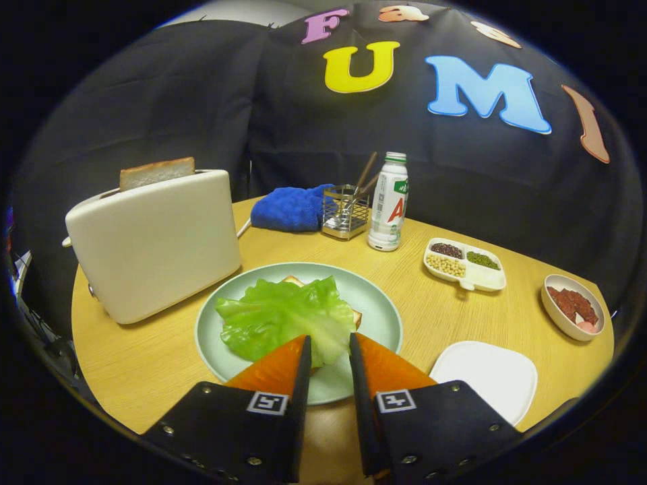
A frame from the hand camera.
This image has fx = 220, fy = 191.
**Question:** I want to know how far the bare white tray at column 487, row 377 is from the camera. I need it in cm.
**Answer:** 12.9cm

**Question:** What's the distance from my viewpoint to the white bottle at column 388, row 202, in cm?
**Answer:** 36.4cm

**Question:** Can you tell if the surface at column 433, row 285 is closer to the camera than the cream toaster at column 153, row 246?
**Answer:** no

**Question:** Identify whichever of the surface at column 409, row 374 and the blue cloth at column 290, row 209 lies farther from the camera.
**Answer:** the blue cloth at column 290, row 209

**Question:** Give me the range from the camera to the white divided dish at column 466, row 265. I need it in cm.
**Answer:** 32.9cm

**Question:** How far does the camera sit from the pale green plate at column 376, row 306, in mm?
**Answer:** 237mm

